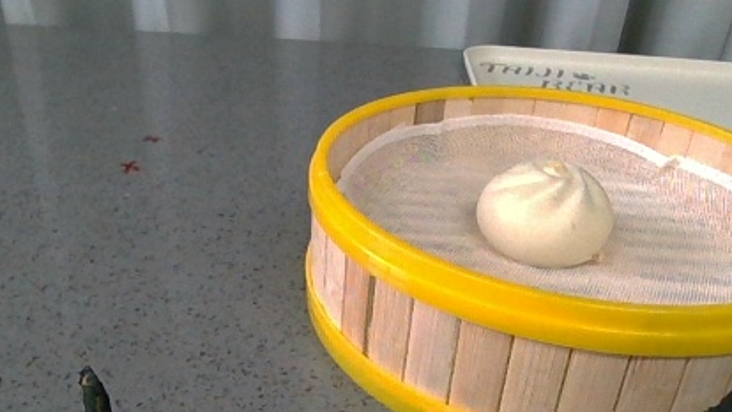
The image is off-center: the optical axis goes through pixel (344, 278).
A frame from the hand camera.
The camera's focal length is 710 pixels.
camera frame is x right, y down, z forward. where is the bun, in millimetres? [82, -27, 288]
